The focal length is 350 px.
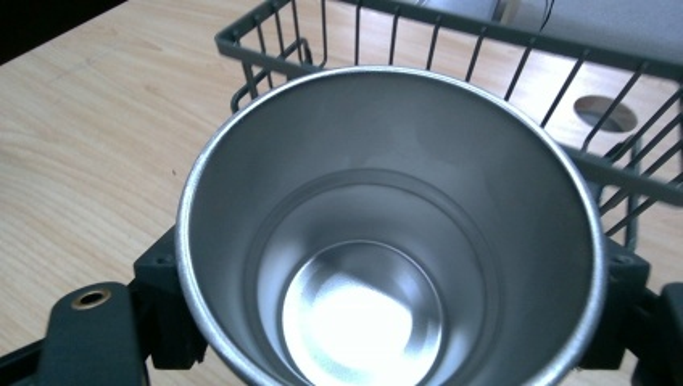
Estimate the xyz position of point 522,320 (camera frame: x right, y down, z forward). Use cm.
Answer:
(3.4, 2.4, 6.5)

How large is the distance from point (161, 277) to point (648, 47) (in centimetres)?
203.0

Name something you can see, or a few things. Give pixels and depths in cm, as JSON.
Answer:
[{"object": "steel cup", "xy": [390, 234], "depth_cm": 11.6}]

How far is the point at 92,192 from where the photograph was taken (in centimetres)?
26.1

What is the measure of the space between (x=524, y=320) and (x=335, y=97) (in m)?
0.060

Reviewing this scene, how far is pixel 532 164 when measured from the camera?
6.7cm

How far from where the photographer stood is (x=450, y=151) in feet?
0.271

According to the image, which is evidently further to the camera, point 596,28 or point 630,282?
point 596,28

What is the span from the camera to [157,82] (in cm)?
34.1

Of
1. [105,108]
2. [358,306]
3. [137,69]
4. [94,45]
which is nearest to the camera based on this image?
[358,306]

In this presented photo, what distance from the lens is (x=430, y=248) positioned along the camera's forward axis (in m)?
0.104

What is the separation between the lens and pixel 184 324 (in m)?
0.067

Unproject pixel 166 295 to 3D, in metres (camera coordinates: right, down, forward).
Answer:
(-0.033, 0.019, 0.066)

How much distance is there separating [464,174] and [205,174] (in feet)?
0.189

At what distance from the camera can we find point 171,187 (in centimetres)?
26.2

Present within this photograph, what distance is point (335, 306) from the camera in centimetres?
11.0

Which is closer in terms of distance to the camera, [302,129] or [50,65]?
[302,129]

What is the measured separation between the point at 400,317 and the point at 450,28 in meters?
0.178
